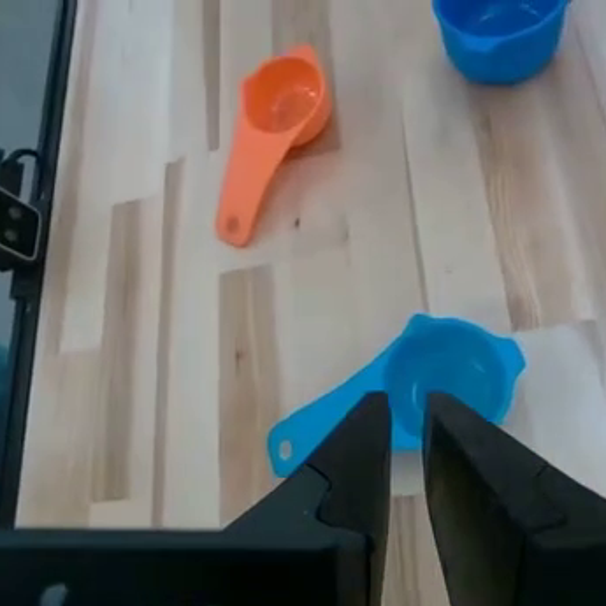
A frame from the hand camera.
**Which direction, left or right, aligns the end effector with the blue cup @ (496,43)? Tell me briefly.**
Right, no doubt.

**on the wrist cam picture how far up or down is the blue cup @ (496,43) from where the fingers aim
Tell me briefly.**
Estimate: 3.6 inches up.

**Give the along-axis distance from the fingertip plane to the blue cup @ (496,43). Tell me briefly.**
Approximately 10.7 inches.

